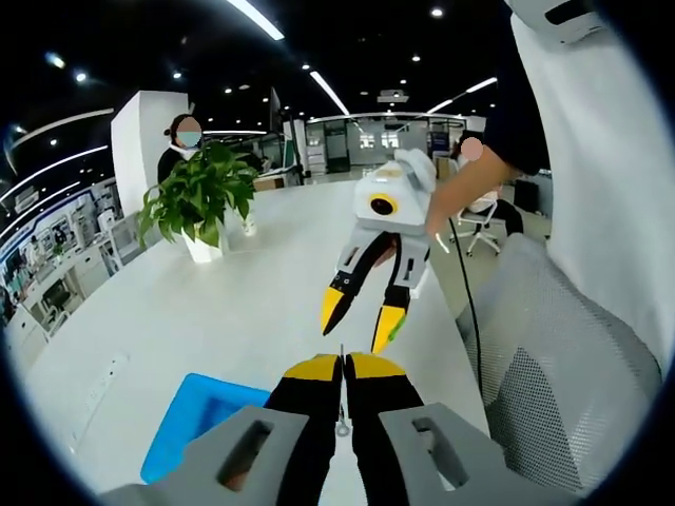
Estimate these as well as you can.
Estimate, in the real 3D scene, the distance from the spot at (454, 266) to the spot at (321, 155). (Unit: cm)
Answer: ~470.0 cm
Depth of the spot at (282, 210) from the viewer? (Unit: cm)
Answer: ~102.7 cm
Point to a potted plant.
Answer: (200, 200)
